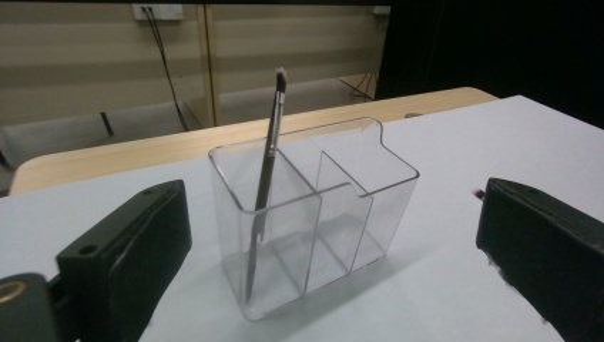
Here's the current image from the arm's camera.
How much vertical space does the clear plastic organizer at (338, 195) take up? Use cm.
Around 10.0 cm.
